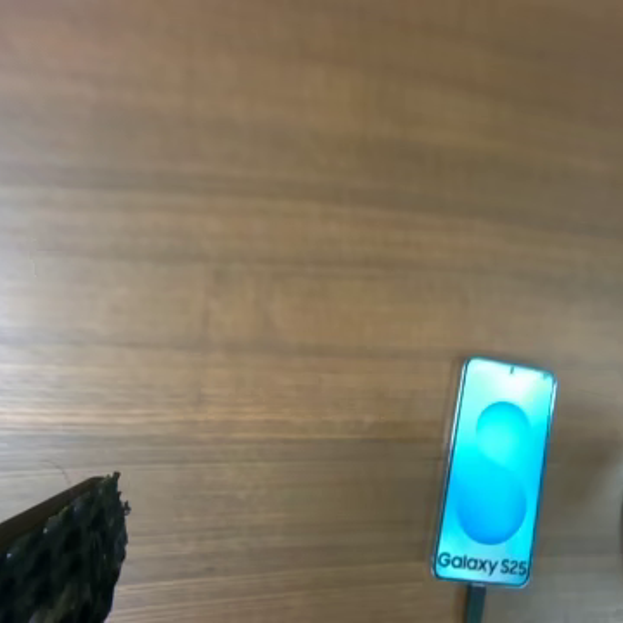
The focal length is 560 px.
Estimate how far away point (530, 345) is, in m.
0.407
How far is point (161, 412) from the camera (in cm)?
33.2
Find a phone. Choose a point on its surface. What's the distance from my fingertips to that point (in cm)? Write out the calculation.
Where the fingertips would meet: pixel (390, 511), depth: about 9.5 cm
Phone: pixel (507, 390), depth: about 38.8 cm
Forward = object depth - fingertip depth = 38.8 - 9.5 = 29.3 cm
Right of the fingertips: about 7.8 cm
Down from the fingertips: about 2.0 cm
Straight-line distance = sqrt(forward^2 + right^2 + down^2) = sqrt(29.3^2 + 7.8^2 + 2.0^2) = 30.4 cm
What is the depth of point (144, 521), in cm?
32.2
